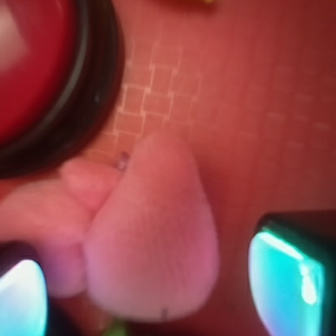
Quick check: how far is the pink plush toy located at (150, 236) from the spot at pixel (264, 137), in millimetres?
57 millimetres.
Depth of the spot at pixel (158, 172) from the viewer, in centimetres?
6.6 centimetres.
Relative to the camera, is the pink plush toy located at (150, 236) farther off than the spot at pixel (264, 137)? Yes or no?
No.
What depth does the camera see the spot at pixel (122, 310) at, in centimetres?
6.6 centimetres.
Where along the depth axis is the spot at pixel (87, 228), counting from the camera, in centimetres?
6.8 centimetres.
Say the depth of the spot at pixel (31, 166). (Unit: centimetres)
8.3 centimetres.
